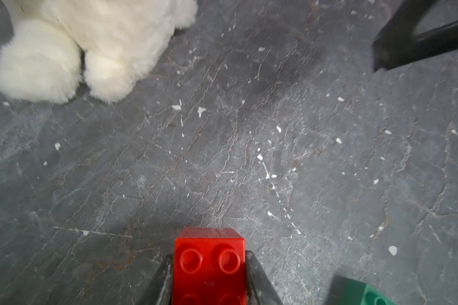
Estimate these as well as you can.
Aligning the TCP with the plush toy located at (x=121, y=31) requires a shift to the left.
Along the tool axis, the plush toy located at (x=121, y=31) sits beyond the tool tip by 11.5 cm.
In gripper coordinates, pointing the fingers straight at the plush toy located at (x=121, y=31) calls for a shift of 7.0 cm left and 10.6 cm up.
